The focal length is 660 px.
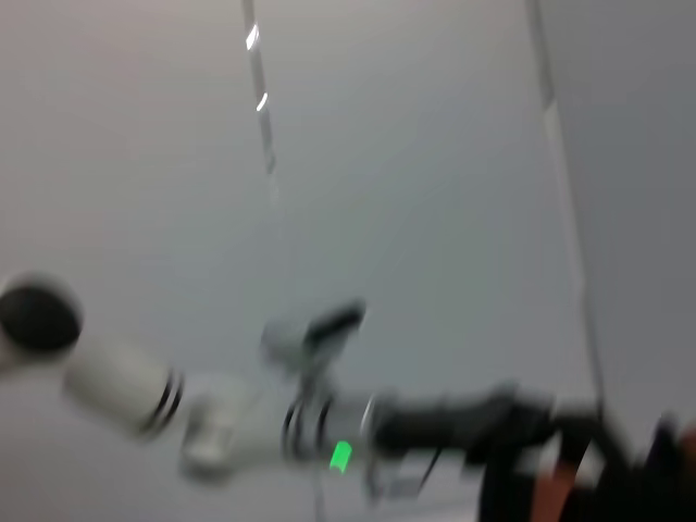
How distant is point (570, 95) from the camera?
941mm

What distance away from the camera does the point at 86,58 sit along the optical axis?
0.84 metres

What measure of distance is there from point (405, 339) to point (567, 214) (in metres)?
0.30

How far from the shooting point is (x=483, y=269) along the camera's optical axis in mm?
910

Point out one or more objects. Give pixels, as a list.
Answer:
- green light (340, 455)

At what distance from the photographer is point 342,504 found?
2.880ft

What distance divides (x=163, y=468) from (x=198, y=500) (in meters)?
0.06

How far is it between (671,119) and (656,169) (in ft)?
0.20

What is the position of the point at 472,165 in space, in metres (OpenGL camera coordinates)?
(0.164, 0.136, -0.925)

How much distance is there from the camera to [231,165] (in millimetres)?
859

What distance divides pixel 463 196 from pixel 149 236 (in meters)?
0.42

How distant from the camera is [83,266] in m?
0.81

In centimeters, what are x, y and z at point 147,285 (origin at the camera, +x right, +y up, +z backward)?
(-25.8, -2.8, -82.0)

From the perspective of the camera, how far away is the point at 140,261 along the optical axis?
82.2cm

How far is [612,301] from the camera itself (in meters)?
0.89
